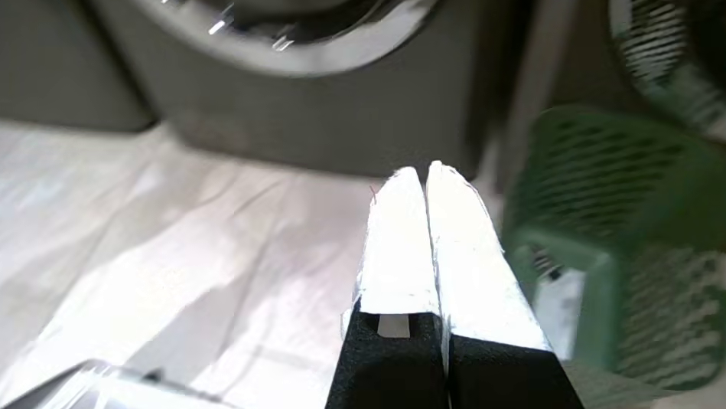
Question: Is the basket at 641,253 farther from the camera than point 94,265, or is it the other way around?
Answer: point 94,265

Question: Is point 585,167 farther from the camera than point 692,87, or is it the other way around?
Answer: point 585,167

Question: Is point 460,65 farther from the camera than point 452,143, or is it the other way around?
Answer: point 452,143

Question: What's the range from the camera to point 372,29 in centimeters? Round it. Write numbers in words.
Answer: seventy centimetres

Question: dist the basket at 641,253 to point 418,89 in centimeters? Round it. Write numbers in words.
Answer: forty-five centimetres

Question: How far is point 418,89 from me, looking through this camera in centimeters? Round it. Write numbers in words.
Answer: seventy-eight centimetres

